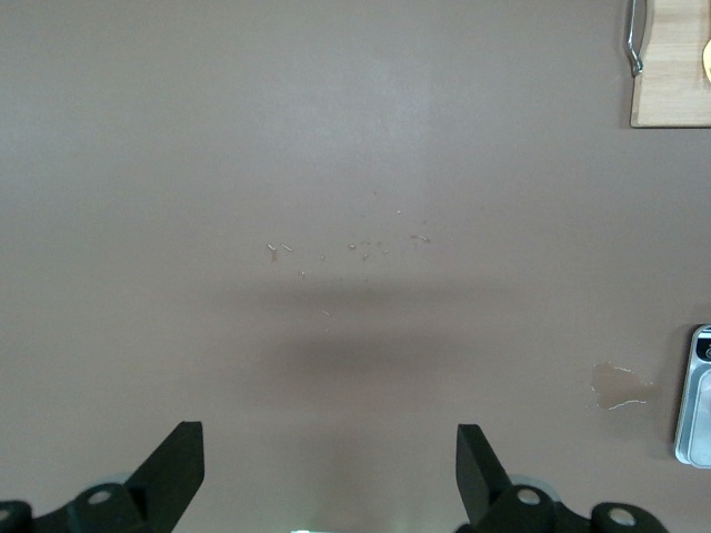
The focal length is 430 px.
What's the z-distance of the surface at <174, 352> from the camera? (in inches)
The depth is 24.1 inches.
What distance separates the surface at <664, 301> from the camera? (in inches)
22.5 inches or so.
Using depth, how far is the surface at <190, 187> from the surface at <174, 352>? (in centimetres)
I'd say 23.5 centimetres.
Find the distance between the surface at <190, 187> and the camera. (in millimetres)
Its depth is about 564 millimetres.
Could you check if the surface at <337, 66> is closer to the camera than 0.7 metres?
Yes
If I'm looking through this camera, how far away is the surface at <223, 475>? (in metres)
The depth is 0.649 metres.
